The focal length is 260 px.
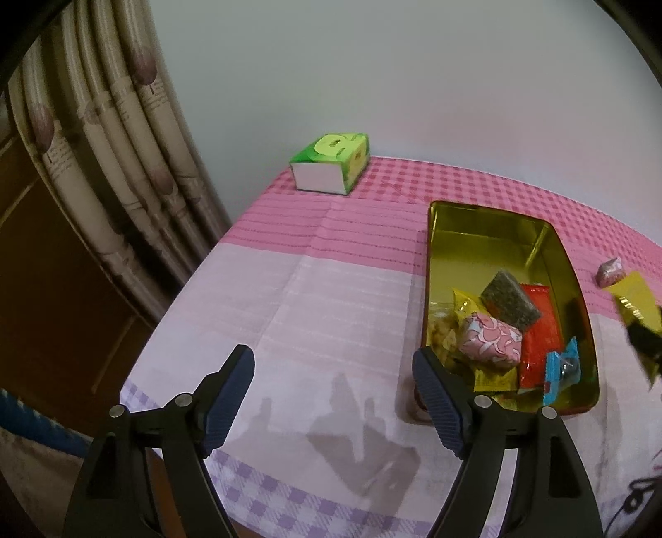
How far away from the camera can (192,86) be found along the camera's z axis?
1.465 ft

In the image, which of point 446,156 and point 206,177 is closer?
point 446,156

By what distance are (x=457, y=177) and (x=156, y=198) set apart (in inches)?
29.50

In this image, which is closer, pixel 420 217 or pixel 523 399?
pixel 523 399

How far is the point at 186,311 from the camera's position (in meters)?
0.284

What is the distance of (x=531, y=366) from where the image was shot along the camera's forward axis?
153mm

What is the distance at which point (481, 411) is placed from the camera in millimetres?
62

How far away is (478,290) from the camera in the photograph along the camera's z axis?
0.796 feet

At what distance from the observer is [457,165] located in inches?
16.44

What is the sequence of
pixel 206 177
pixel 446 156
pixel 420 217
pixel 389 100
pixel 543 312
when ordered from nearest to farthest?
pixel 543 312
pixel 420 217
pixel 389 100
pixel 446 156
pixel 206 177

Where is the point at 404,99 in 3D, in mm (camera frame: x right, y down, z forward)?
(133, -326, 364)

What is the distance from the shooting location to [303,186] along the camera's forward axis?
40.7cm

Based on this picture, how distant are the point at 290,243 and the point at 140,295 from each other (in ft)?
1.832

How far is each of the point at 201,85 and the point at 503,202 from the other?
723 mm

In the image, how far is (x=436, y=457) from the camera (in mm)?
152

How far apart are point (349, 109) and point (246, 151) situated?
0.998 feet

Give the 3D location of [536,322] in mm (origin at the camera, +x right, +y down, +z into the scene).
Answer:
(190, 39, 177)

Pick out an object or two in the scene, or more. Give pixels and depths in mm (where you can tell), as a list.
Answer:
- gold tin (488, 231): 280 mm
- table (323, 298): 270 mm
- pink patterned sweet (492, 341): 145 mm
- green tissue box (331, 163): 356 mm
- small blue wrapper (560, 370)
- small pink sweet (610, 271)
